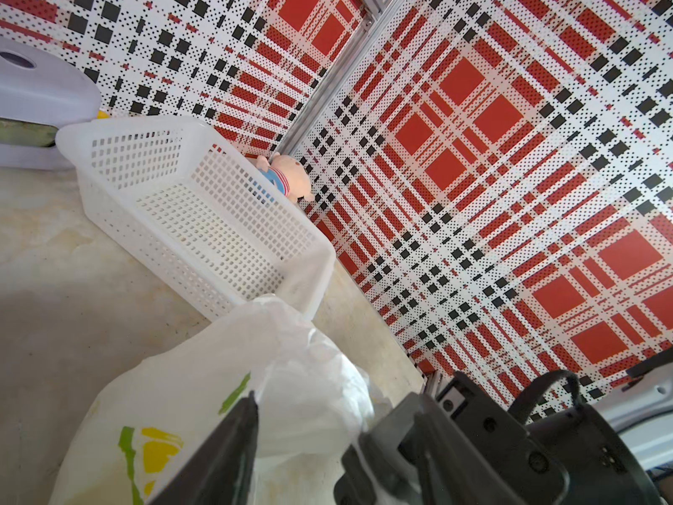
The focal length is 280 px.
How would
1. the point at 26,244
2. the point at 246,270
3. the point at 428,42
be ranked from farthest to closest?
the point at 428,42, the point at 246,270, the point at 26,244

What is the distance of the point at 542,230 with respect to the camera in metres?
0.619

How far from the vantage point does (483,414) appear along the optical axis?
0.509ft

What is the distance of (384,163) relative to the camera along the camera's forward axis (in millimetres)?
750

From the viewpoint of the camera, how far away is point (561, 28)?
55.2cm

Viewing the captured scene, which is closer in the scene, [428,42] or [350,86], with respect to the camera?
[428,42]

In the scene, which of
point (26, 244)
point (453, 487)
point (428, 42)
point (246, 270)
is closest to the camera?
point (453, 487)

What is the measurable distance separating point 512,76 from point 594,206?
0.987 ft

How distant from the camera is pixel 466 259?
696mm

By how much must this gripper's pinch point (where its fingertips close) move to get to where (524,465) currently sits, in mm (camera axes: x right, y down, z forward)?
(88, 43, 38)

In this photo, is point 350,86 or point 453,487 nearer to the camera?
point 453,487

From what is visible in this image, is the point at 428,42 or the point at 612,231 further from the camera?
the point at 428,42

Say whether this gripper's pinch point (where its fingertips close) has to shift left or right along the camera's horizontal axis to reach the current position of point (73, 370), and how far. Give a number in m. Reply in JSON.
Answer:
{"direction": "left", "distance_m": 0.258}

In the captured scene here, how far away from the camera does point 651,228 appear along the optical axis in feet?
1.772

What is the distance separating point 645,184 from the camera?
1.753 ft

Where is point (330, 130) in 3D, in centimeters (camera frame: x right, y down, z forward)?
(-1.7, -32.6, 80.5)

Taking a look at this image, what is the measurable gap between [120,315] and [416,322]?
0.660 m

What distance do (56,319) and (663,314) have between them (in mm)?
957

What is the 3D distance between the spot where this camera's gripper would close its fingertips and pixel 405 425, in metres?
0.039

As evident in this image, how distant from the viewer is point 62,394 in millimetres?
262

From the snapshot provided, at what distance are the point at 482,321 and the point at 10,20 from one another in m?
0.945

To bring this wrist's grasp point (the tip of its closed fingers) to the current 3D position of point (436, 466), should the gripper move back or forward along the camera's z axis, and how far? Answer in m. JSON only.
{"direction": "back", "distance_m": 0.021}

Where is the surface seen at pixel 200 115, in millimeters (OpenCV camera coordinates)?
(-301, -283, 621)

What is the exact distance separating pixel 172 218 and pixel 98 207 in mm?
123

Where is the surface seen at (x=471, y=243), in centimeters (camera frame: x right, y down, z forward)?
(32.5, -2.2, 68.5)

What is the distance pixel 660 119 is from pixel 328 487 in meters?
0.798

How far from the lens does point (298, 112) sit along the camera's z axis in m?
0.798
